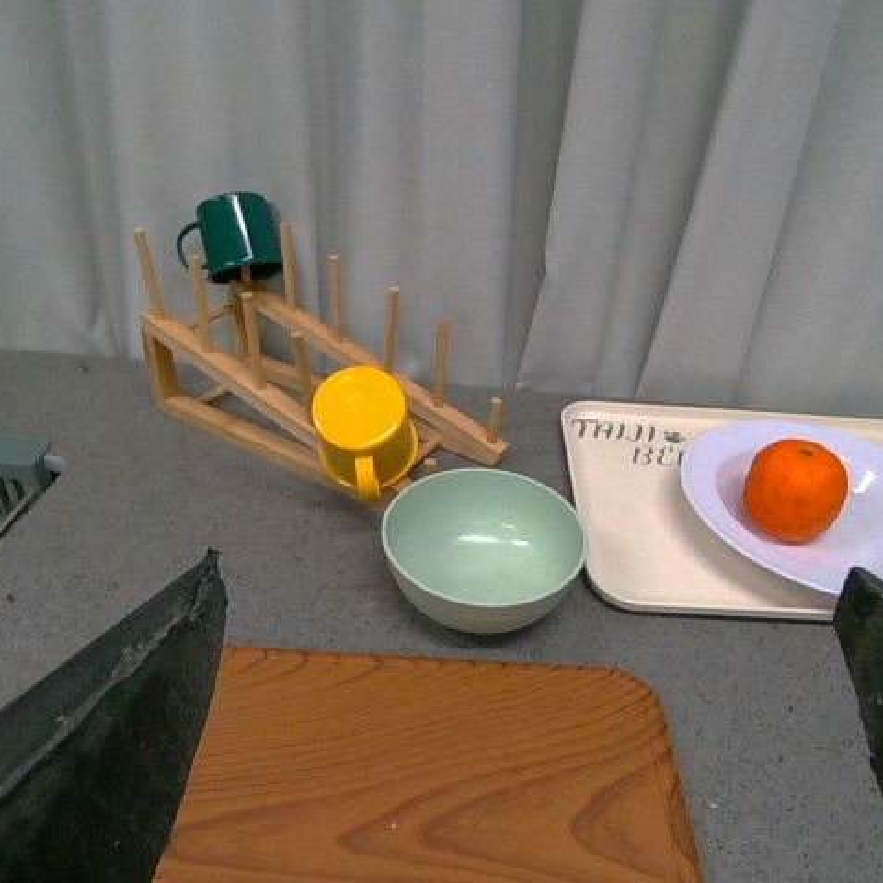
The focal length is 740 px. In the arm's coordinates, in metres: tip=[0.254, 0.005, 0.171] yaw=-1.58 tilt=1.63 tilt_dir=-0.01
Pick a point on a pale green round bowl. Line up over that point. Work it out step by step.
Pale green round bowl: at (481, 545)
Spot straight below the gripper: below the picture
Gap right in the picture ≈ 0.015 m
Gap up in the picture ≈ 0.372 m
Picture right, in the arm's axes = (cos(yaw), sin(yaw)) = (cos(-1.58), sin(-1.58)) = (-0.009, -1.000)
Picture up, in the arm's axes = (-sin(yaw), cos(yaw)) = (1.000, -0.009)
Move = gap right × picture right + gap up × picture up = 0.015 × (-0.009, -1.000) + 0.372 × (1.000, -0.009) = (0.372, -0.018) m
New position = tip + move = (0.254, 0.005) + (0.372, -0.018) = (0.626, -0.013) m
Distance to move = √(0.372² + (-0.018)²) = 0.372 m
Lined up to begin with (within 0.02 m)? 0.372 ≥ 0.02, so no
